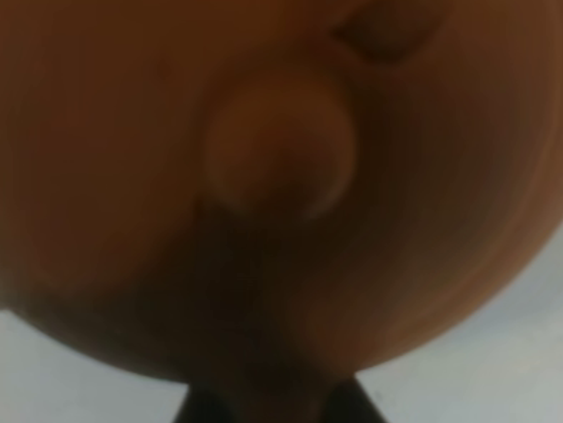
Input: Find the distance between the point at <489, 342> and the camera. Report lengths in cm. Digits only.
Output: 16.9
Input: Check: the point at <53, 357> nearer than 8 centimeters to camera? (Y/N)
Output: N
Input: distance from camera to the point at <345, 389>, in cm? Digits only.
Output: 11.2
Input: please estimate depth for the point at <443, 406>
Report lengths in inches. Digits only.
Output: 6.8
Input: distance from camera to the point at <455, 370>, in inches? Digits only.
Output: 6.7
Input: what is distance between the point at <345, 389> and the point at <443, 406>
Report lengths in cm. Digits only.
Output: 6.7
